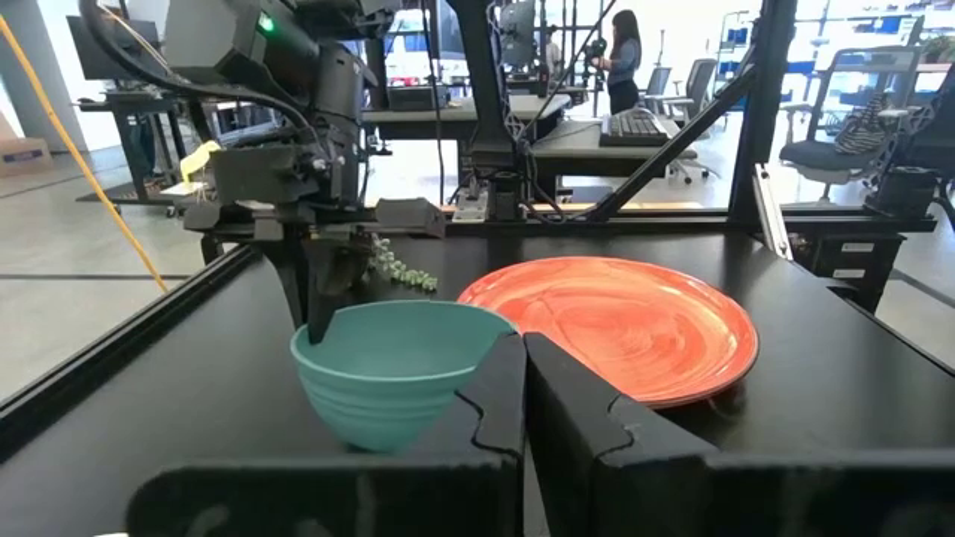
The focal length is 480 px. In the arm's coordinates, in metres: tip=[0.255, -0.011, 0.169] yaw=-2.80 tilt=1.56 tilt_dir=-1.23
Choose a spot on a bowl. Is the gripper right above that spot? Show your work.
Bowl: at (396, 366)
Where the gripper would land: below the image
Offset right in the image ≈ -0.079 m
Offset up in the image ≈ 0.217 m
Image right, in the arm's axes = (cos(yaw), sin(yaw)) = (cos(-2.80), sin(-2.80)) = (-0.942, -0.335)
Image up, in the arm's axes = (-sin(yaw), cos(yaw)) = (0.335, -0.942)
Move = offset right × image right + offset up × image up = -0.079 × (-0.942, -0.335) + 0.217 × (0.335, -0.942) = (0.147, -0.178) m
Target = tip + move = (0.255, -0.011) + (0.147, -0.178) = (0.402, -0.189) m
Distance to move = √(0.147² + (-0.178)²) = 0.231 m
Lined up (within 0.02 m)? 0.231 ≥ 0.02, so no
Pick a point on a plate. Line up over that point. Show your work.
Plate: at (627, 319)
Where the gripper would land: below the image
Offset right in the image ≈ 0.127 m
Offset up in the image ≈ 0.331 m
Image right, in the arm's axes = (cos(yaw), sin(yaw)) = (cos(-2.80), sin(-2.80)) = (-0.942, -0.335)
Image up, in the arm's axes = (-sin(yaw), cos(yaw)) = (0.335, -0.942)
Move = offset right × image right + offset up × image up = 0.127 × (-0.942, -0.335) + 0.331 × (0.335, -0.942) = (-0.009, -0.354) m
Target = tip + move = (0.255, -0.011) + (-0.009, -0.354) = (0.246, -0.365) m
Distance to move = √((-0.009)² + (-0.354)²) = 0.354 m
Already lined up (within 0.02 m)? 0.354 ≥ 0.02, so no
